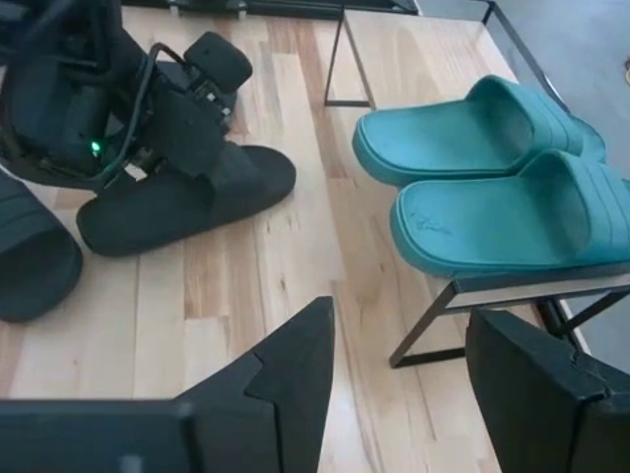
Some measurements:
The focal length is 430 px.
**Question:** quick q: the spot at (474,426) under 20 cm from the cam?
(a) No
(b) Yes
**Answer:** (a) No

**Question:** Camera-wise, the spot at (457,37) or the spot at (608,112), which is closer?
(a) the spot at (608,112)
(b) the spot at (457,37)
**Answer:** (b) the spot at (457,37)

**Question:** Give the depth of the spot at (20,360) relative to the camera.
(a) 72 cm
(b) 41 cm
(c) 23 cm
**Answer:** (b) 41 cm

**Question:** What's the distance to the spot at (523,352) from the camera position?
(a) 5 cm
(b) 3 cm
(c) 7 cm
**Answer:** (c) 7 cm

**Question:** How much distance separates the camera from the spot at (83,69)?
(a) 31 cm
(b) 47 cm
**Answer:** (a) 31 cm

**Question:** What's the distance to the spot at (114,110) from the camera position?
(a) 35 cm
(b) 51 cm
**Answer:** (a) 35 cm

**Question:** How far apart are the spot at (608,112) and the spot at (20,360) in real space, point to point?
(a) 444 cm
(b) 276 cm
(c) 172 cm
**Answer:** (b) 276 cm

